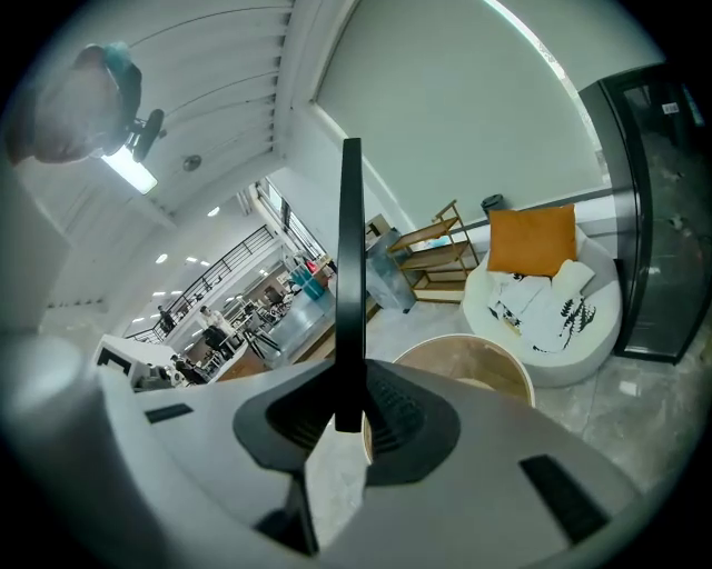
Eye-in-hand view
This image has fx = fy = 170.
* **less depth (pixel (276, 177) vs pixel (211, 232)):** pixel (276, 177)
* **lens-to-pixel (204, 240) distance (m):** 5.20
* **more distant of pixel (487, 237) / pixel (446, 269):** pixel (446, 269)
